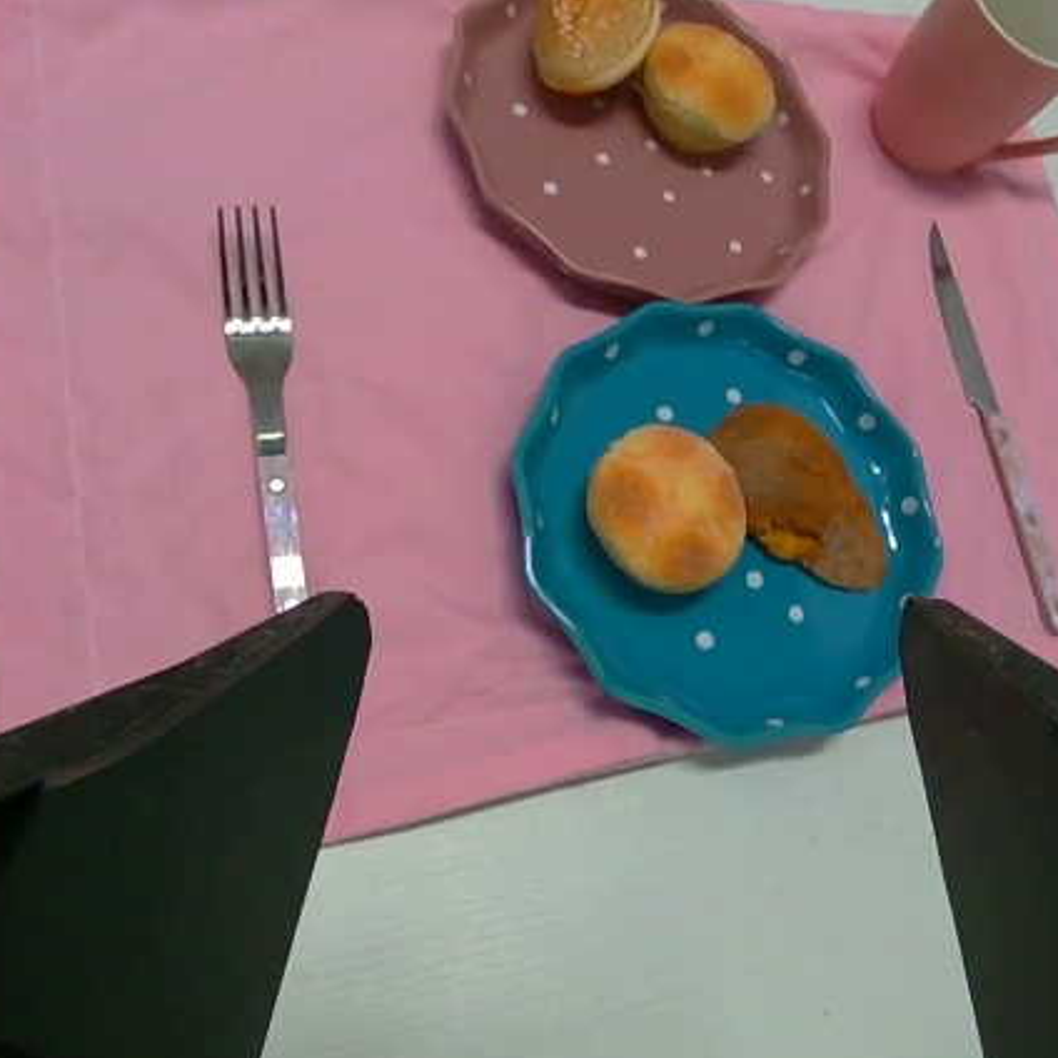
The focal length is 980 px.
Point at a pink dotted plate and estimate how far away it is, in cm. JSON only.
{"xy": [642, 220], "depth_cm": 46.2}
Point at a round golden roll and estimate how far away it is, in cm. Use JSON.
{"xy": [664, 502], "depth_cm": 37.5}
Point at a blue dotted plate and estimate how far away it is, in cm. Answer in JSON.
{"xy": [769, 657], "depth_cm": 41.0}
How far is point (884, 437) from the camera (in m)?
0.459
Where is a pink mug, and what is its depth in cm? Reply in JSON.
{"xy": [1014, 66], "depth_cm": 46.9}
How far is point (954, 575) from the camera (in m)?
0.466
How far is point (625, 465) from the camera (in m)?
0.380
